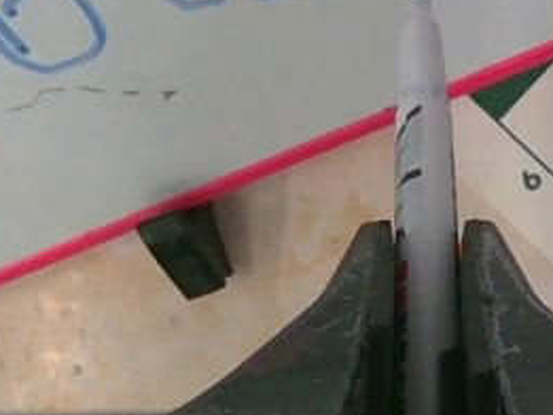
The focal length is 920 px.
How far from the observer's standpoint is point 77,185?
0.27m

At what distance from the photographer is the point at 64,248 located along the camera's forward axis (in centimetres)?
29.0

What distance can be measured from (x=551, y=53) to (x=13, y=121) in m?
0.15

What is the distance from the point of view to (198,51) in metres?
0.24

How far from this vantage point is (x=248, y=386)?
0.08 metres

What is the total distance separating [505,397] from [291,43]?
0.588 feet

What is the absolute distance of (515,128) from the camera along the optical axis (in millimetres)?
273

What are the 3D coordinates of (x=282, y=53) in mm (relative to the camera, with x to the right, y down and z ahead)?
(2, -41, 246)

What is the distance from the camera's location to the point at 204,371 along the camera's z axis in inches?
12.00

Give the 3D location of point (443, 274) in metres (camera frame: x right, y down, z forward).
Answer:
(0.021, 0.008, 0.111)

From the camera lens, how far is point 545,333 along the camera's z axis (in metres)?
0.09

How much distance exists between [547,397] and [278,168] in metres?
0.20

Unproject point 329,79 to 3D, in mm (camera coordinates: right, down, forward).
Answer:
(15, -35, 252)

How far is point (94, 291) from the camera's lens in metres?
0.32

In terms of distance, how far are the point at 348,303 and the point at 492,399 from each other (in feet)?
0.09

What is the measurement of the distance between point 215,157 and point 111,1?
0.184ft

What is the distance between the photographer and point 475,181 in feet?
0.91

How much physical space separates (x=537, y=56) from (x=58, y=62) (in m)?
0.13
